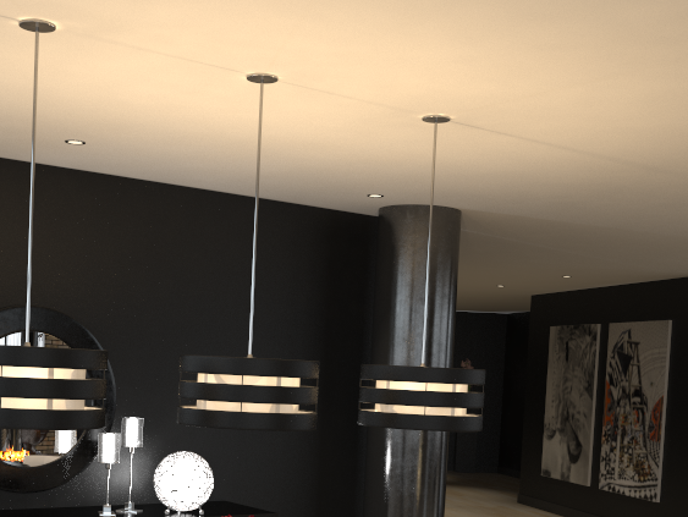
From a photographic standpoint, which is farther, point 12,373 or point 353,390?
point 353,390

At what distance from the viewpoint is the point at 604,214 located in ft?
23.9

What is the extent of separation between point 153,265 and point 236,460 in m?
1.37

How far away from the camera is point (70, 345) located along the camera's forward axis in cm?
619

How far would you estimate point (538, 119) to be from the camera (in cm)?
474

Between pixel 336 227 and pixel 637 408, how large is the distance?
550 cm

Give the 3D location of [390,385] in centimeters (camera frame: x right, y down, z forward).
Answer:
(20, 53, 453)

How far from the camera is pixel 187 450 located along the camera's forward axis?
666cm

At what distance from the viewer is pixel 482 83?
4215 mm

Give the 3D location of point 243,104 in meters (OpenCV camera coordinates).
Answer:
(-0.42, -0.63, 4.66)

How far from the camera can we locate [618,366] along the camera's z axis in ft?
39.6

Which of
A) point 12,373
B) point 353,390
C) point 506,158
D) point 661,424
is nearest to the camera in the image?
point 12,373

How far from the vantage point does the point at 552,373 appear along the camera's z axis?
13.5 meters

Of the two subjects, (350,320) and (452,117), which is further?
(350,320)

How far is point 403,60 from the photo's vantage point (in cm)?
395

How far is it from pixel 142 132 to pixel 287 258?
6.99 feet

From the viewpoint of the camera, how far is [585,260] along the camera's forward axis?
10069mm

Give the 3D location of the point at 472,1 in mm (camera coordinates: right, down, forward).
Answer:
(369, -734, 3334)

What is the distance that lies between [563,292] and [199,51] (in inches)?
401

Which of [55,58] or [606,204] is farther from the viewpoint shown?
[606,204]

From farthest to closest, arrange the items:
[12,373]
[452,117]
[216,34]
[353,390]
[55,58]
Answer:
[353,390]
[452,117]
[55,58]
[216,34]
[12,373]

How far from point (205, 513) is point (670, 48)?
12.3 feet

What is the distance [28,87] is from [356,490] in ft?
13.3
